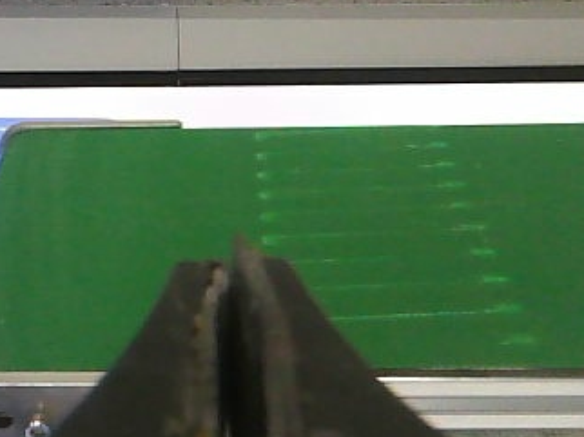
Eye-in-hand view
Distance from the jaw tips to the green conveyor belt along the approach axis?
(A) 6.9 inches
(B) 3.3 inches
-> A
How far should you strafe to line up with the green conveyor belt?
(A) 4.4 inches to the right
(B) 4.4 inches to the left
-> A
